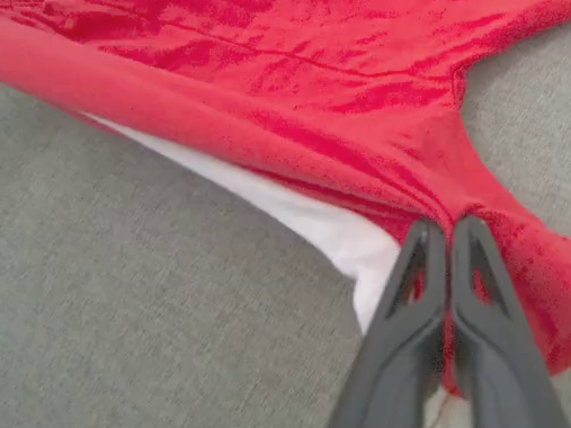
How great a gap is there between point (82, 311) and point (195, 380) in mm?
65

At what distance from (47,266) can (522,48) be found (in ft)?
0.821

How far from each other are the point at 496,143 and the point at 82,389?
0.644 ft

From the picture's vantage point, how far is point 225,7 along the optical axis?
0.308 meters

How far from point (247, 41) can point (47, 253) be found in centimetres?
13.4

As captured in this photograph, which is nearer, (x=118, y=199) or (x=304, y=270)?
(x=304, y=270)

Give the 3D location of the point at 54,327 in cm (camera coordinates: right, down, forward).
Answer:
(-9.2, 4.7, 26.6)

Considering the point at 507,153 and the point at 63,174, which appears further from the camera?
the point at 63,174

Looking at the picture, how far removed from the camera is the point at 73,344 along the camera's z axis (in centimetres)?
25.8

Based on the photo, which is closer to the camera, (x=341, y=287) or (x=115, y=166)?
(x=341, y=287)

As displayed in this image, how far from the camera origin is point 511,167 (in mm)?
234

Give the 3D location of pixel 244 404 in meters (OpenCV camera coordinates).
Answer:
(-0.014, 0.070, 0.216)

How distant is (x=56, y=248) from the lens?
0.961ft

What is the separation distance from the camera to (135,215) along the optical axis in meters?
0.289

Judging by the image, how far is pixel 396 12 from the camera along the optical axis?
0.280 metres

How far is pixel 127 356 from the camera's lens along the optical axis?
0.246 metres

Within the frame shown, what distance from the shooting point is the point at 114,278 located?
27.1cm

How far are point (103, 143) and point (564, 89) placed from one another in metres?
0.240

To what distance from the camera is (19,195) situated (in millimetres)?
323

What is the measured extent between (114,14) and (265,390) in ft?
0.692

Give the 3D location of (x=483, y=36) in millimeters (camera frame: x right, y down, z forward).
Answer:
(96, -89, 261)
